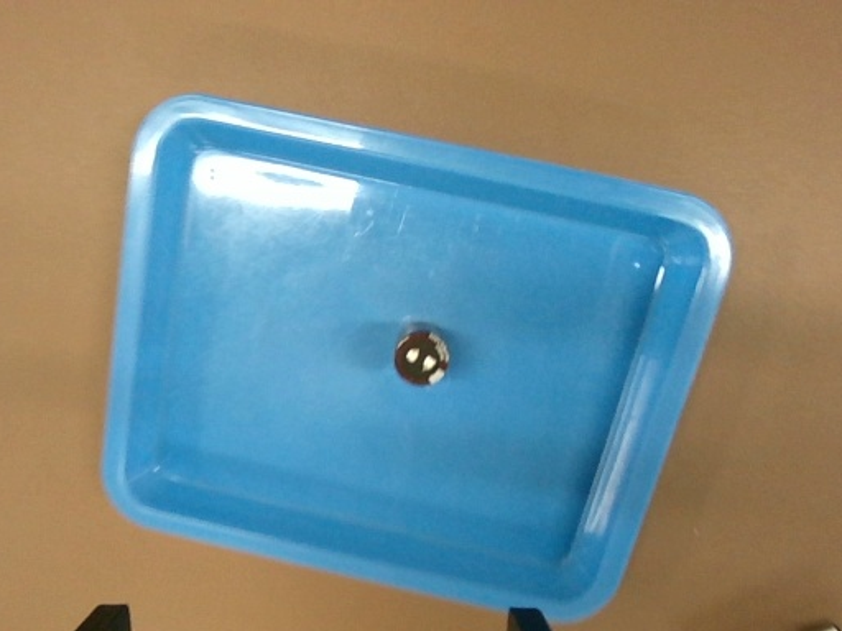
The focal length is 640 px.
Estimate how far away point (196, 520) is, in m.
0.41
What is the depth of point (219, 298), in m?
0.40
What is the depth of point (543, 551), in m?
0.42
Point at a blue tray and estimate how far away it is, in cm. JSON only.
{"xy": [293, 242], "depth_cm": 38.7}
